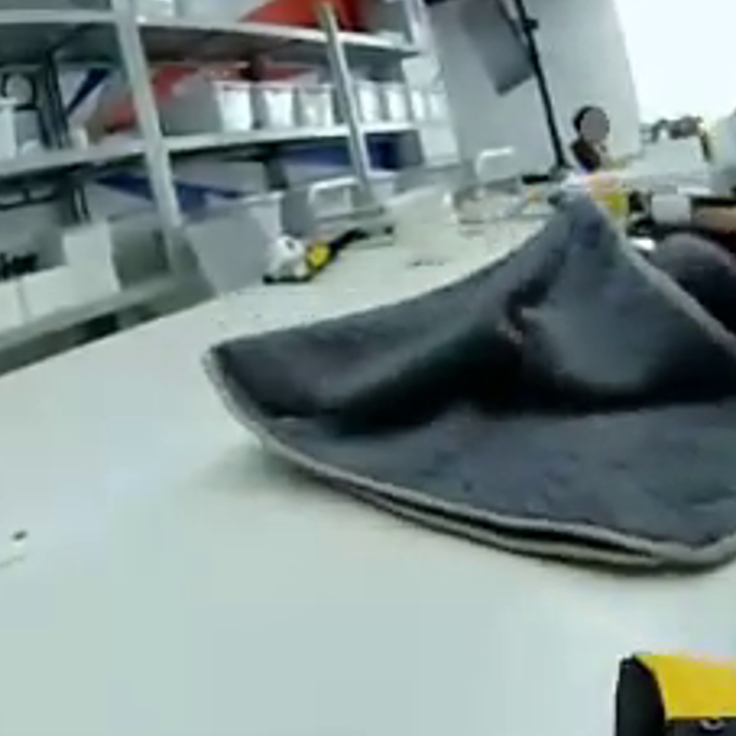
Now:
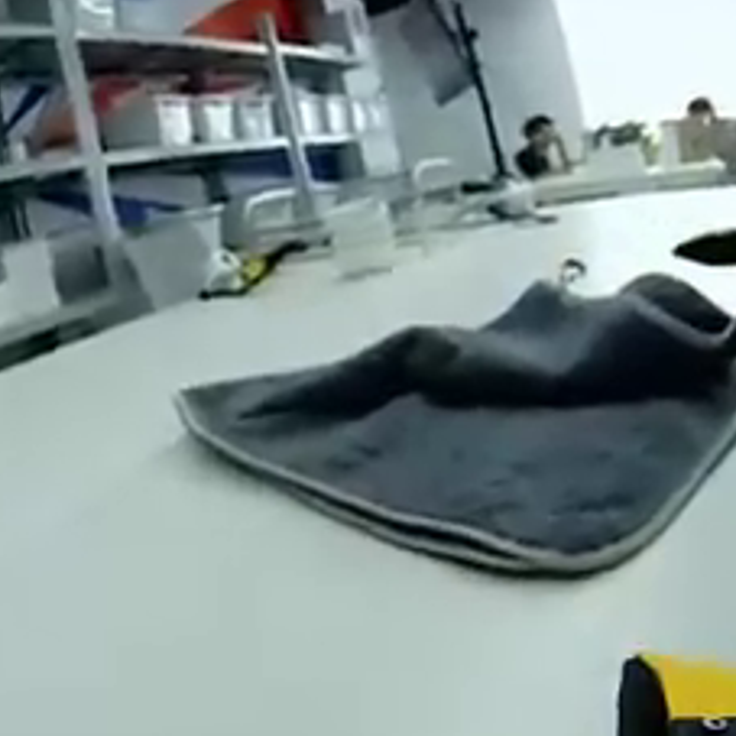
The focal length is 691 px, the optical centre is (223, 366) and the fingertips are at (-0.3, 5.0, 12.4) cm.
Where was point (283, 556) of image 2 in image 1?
[337, 548]
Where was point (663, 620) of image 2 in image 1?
out of view
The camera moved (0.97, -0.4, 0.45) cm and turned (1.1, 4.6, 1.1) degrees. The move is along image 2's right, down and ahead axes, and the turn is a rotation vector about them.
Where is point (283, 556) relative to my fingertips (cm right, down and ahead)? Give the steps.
Same point in image 1: (337, 548)
Lens distortion: too large to triangulate
Estimated depth: about 31.5 cm
Right of the camera: about 2.8 cm
Down from the camera: about 8.9 cm
Offset = (right, down, depth) - fingertips = (2.8, 8.9, 31.5) - (-0.3, 5.0, 12.4) = (3.1, 3.9, 19.1) cm
Would the fingertips close on that exact spot? no
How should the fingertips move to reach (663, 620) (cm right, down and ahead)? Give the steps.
Same point in image 1: out of view, so can't triangulate
Estimated depth: about 19.0 cm
Right of the camera: about 15.1 cm
Down from the camera: about 8.8 cm
Offset = (right, down, depth) - fingertips = (15.1, 8.8, 19.0) - (-0.3, 5.0, 12.4) = (15.4, 3.8, 6.6) cm
Would the fingertips close on that exact spot? no
